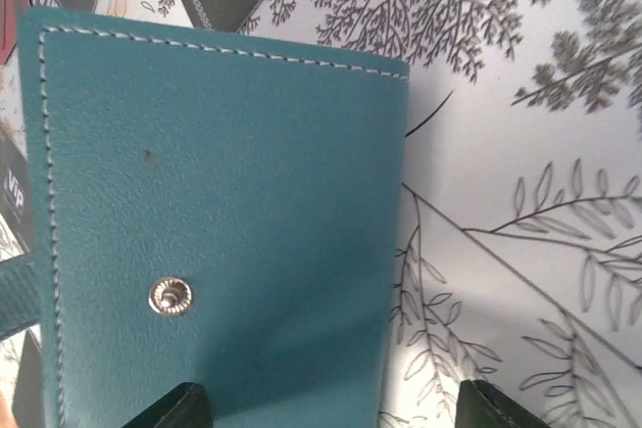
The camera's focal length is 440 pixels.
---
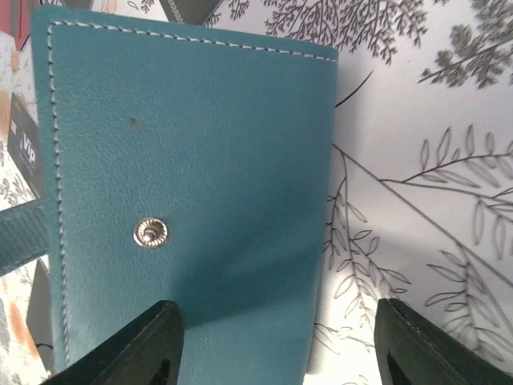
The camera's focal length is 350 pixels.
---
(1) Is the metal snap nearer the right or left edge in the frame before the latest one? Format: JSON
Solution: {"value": "left"}
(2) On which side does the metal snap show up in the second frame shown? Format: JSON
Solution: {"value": "left"}
